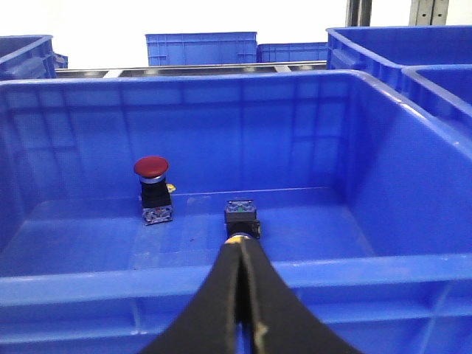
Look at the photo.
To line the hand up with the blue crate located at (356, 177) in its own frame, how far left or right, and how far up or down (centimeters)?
Go 13.8 cm to the right and 8.3 cm down.
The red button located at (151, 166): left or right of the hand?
Left, that's it.
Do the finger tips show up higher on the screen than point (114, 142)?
No.
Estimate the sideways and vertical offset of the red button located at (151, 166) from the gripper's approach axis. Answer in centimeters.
The alignment correction needed for the red button located at (151, 166) in gripper coordinates is 9.2 cm to the left and 6.5 cm down.
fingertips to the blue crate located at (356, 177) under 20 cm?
No
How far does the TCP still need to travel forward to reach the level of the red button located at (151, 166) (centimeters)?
27.3 cm ahead.
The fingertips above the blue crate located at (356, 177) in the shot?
No.
